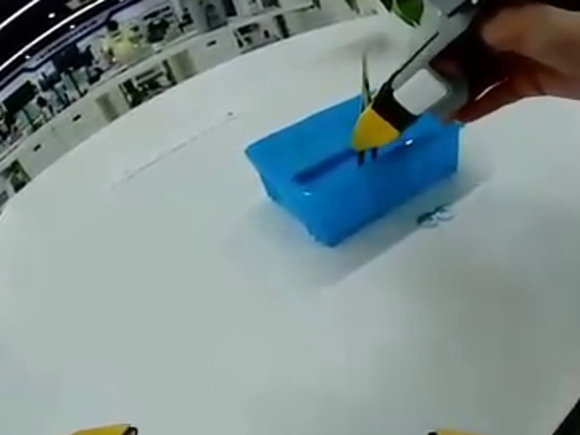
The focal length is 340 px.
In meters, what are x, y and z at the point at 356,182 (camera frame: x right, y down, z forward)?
(0.047, -0.025, 0.237)

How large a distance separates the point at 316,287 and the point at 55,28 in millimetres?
5669

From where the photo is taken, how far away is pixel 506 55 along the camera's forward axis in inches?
6.13

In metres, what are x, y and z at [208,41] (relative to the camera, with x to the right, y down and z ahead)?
(-0.609, -1.378, 2.320)

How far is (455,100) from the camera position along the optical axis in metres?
0.175

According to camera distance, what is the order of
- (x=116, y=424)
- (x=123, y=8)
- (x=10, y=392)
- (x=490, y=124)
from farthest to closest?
(x=123, y=8) → (x=490, y=124) → (x=10, y=392) → (x=116, y=424)

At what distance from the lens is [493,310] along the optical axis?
0.180m

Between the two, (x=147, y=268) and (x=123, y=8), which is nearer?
(x=147, y=268)

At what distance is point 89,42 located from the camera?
3.894 metres

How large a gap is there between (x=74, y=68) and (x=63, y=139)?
9.483 feet

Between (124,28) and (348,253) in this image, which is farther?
(124,28)

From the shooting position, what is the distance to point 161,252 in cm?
32.3

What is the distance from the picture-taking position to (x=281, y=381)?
0.187 meters

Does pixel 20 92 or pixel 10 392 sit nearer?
pixel 10 392

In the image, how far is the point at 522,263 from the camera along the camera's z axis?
19.7cm

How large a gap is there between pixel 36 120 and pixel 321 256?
17.447 ft

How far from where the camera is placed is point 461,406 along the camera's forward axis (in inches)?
5.63

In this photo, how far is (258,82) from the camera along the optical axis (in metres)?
0.684

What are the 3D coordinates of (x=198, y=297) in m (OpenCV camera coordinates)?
(-0.073, 0.063, 0.260)

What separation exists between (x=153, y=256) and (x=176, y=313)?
0.089 m

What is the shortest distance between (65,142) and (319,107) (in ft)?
7.758

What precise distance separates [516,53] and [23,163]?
2.797m

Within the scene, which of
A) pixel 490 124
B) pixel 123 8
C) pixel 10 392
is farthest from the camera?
pixel 123 8
